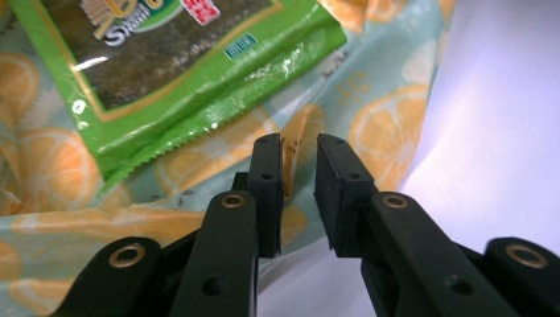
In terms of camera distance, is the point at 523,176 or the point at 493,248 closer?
the point at 493,248

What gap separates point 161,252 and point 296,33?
93 mm

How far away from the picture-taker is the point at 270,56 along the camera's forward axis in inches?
4.45

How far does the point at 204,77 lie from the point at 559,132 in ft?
0.50

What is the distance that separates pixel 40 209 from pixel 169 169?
0.185 feet

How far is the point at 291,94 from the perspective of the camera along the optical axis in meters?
0.12

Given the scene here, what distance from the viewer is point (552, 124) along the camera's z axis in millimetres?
125

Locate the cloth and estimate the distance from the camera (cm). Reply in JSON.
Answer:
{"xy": [198, 172], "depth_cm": 11.7}

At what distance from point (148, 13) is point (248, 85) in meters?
0.06

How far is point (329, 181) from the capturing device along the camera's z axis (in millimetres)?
83

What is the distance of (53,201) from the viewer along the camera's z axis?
0.388ft

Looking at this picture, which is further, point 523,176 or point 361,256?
point 523,176

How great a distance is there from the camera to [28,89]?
13.4 centimetres

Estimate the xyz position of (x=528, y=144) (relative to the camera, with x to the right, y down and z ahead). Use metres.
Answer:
(0.108, -0.006, 0.123)

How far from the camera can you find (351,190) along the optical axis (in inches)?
2.95

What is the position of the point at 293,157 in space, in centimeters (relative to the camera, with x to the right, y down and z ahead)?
(0.5, 0.0, 9.9)

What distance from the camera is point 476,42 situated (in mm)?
135

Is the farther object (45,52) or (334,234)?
(45,52)
